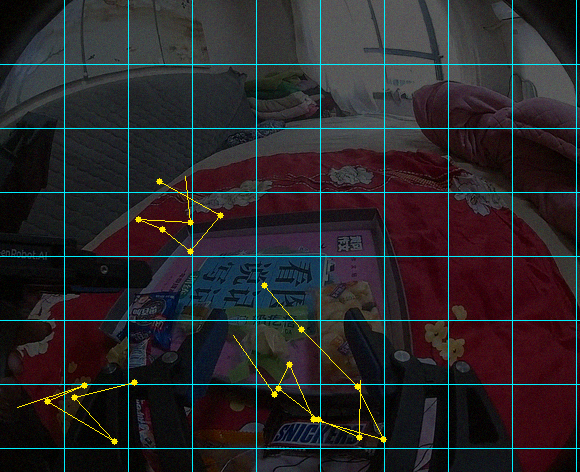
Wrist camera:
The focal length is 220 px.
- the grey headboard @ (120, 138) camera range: 580 millimeters.
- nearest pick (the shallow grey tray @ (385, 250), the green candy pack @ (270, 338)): The green candy pack.
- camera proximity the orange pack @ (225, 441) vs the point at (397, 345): The orange pack @ (225, 441).
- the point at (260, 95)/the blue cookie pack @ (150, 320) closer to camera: The blue cookie pack @ (150, 320).
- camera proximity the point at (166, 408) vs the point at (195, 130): The point at (166, 408).
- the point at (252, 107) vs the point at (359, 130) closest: The point at (359, 130).
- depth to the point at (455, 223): 248 millimeters.
